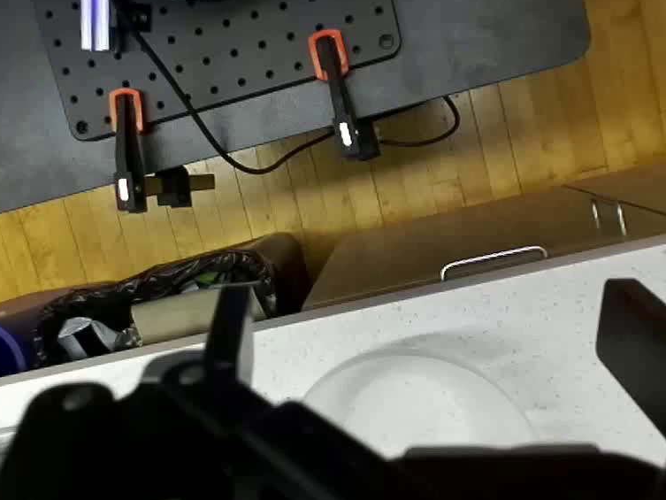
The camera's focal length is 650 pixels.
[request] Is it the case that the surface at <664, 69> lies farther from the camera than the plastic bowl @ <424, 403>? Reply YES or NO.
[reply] YES
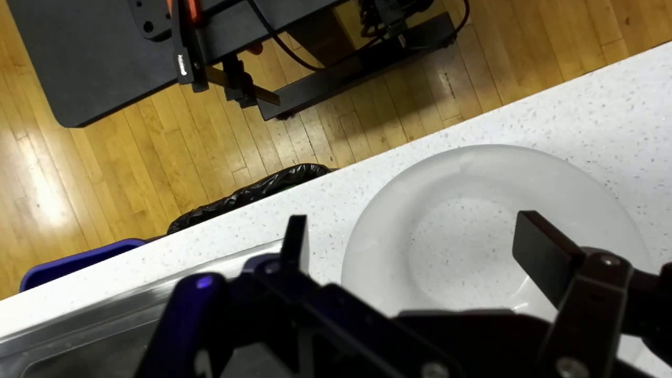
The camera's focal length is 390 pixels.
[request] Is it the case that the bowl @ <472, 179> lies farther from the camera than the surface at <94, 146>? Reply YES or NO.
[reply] NO
